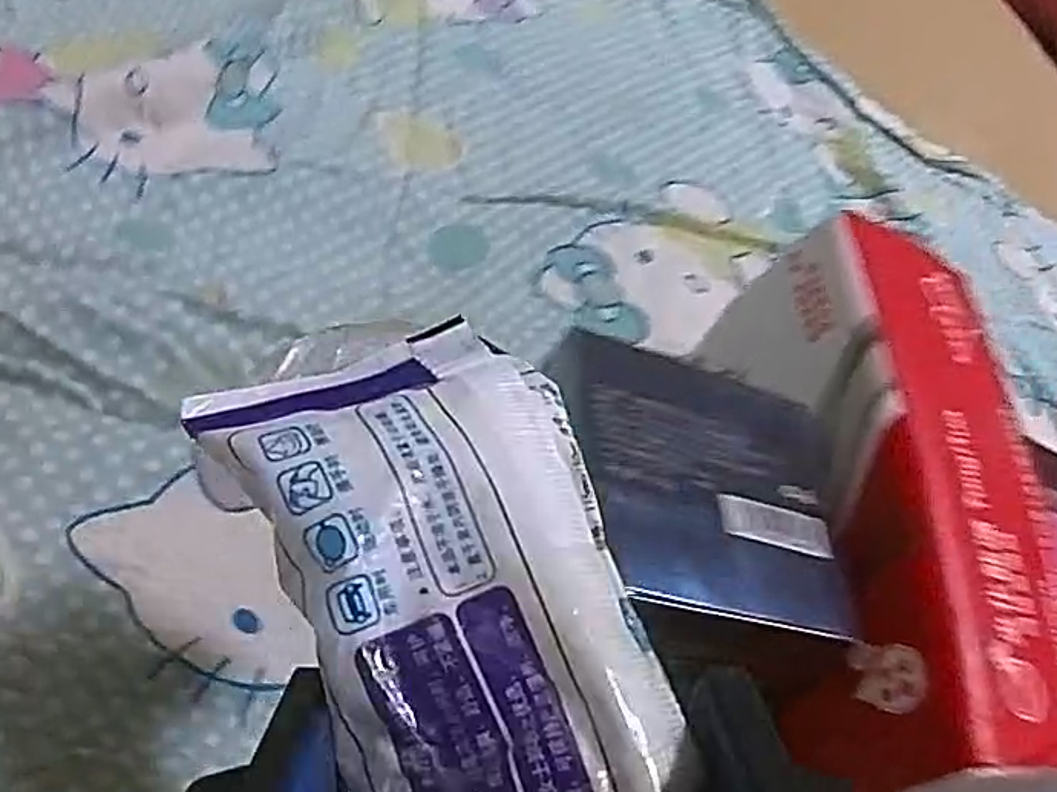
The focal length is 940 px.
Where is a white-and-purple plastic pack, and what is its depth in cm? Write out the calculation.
Pixel: (504, 703)
Opposite edges: (342, 770), (656, 662)
Size in the image = sqrt((656 - 342)^2 + (770 - 662)^2) = 332 px
Actual size: about 4.0 cm
Depth = focal length * actual size / size in the image = 940 * 4.0 / 332 = 11.3 cm
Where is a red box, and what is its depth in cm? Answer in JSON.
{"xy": [964, 717], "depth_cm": 18.6}
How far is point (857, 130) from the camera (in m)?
0.487
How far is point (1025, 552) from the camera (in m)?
0.225
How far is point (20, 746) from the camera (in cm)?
15.9
